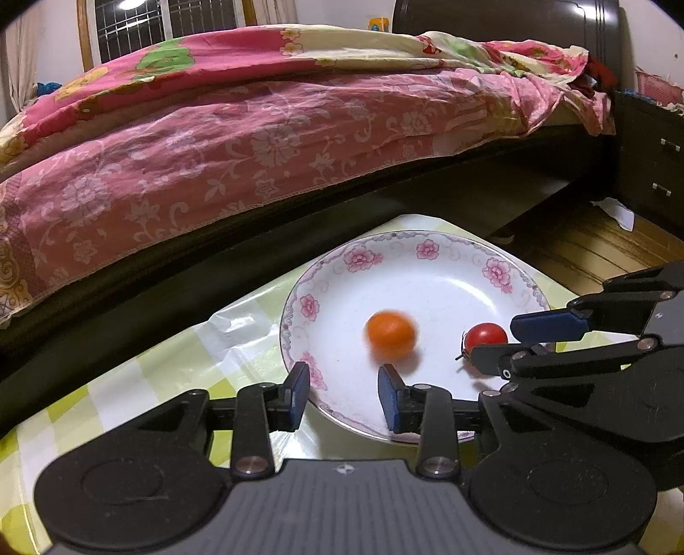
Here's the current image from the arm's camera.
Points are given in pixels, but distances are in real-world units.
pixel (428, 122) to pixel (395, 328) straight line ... 25.5 centimeters.
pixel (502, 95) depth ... 36.2 centimeters.
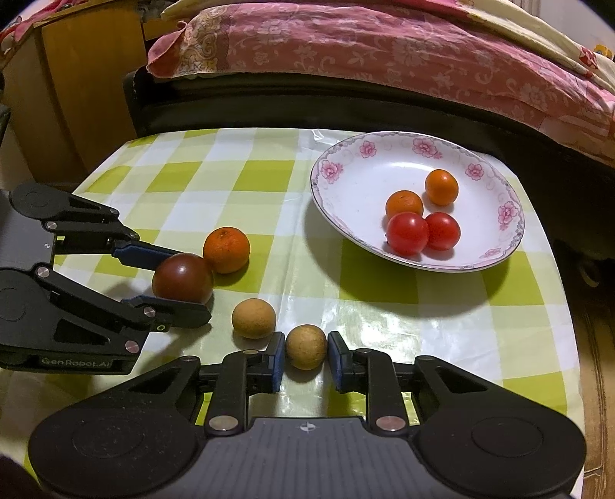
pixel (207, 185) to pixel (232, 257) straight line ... 12.7 centimeters.
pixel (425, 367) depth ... 8.0 centimeters.
